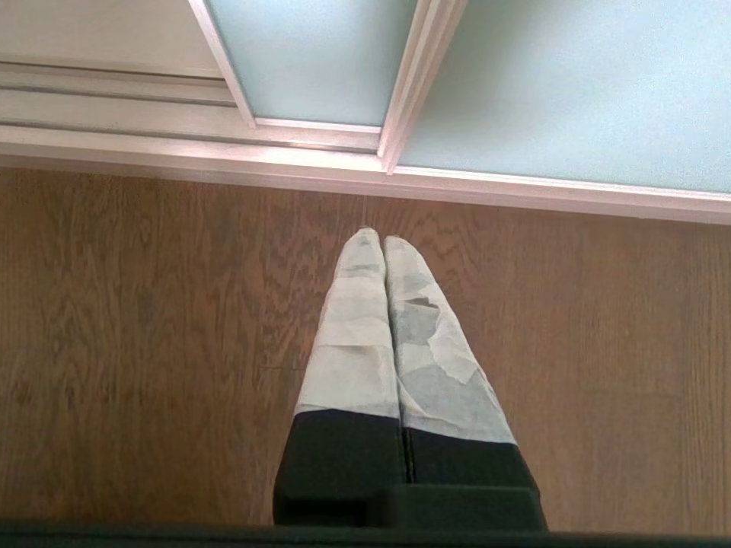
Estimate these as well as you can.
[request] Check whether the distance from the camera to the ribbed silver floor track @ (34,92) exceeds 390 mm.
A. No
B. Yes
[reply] B
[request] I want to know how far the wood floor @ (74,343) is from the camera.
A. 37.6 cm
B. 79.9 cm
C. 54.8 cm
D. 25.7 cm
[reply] C
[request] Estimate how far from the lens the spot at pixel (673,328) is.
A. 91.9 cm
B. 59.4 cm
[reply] B
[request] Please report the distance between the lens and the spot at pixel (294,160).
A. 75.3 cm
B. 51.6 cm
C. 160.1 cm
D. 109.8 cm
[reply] B
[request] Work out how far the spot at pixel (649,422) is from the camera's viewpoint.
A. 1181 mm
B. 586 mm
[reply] B
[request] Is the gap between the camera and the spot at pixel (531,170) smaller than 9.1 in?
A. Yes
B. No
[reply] B
